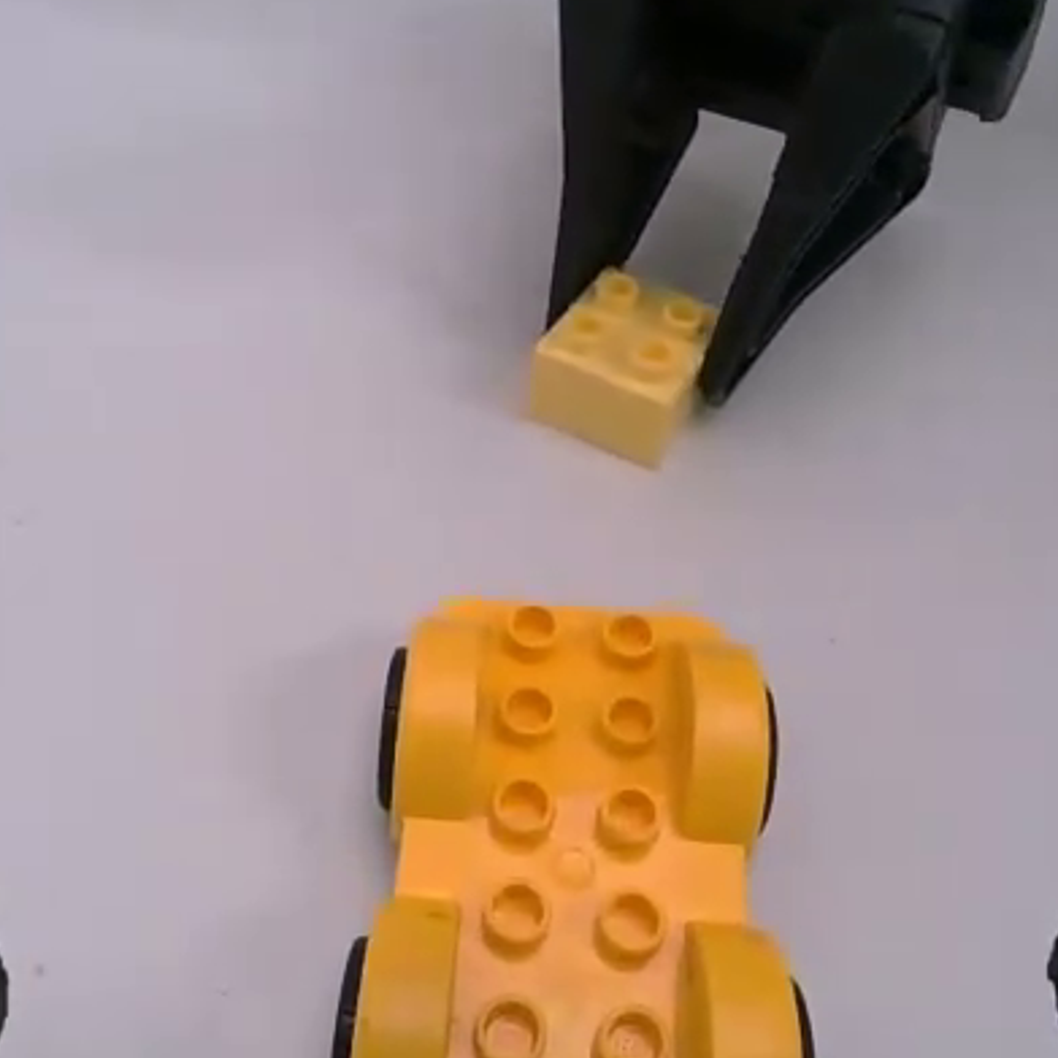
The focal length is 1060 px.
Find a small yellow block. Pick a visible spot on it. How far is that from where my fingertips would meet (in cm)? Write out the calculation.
Where the fingertips would meet: at (510, 956), depth ≈ 9.5 cm
Small yellow block: at (618, 366), depth ≈ 22.2 cm
Forward = object depth - fingertip depth = 22.2 - 9.5 = 12.7 cm
Right of the fingertips ≈ 2.3 cm
Down from the fingertips ≈ -7.8 cm
Total distance = sqrt(forward^2 + right^2 + down^2) = sqrt(12.7^2 + 2.3^2 + (-7.8)^2) = 15.1 cm
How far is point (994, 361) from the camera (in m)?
0.263
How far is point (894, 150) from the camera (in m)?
0.233
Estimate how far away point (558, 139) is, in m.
0.311
